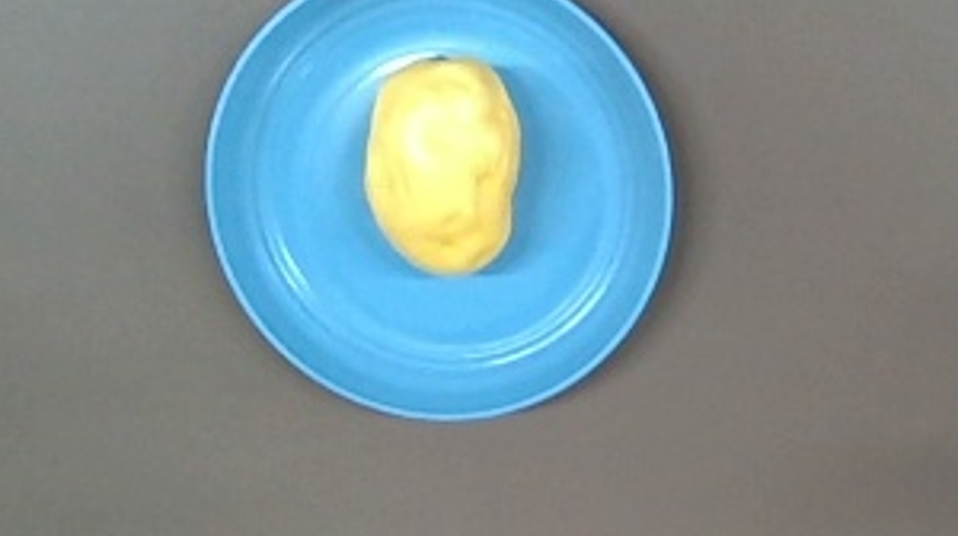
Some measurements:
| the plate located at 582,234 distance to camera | 547mm |
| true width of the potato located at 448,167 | 62mm |
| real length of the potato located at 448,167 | 88mm |
